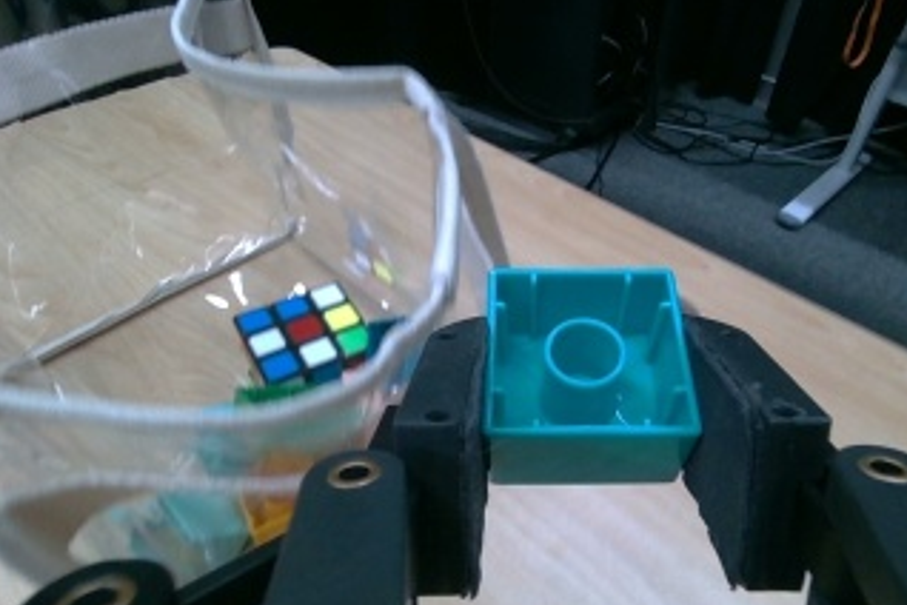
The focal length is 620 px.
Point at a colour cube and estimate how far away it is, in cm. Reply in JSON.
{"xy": [303, 335], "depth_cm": 30.7}
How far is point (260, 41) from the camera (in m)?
0.34
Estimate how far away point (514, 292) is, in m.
0.10
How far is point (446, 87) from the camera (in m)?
1.82
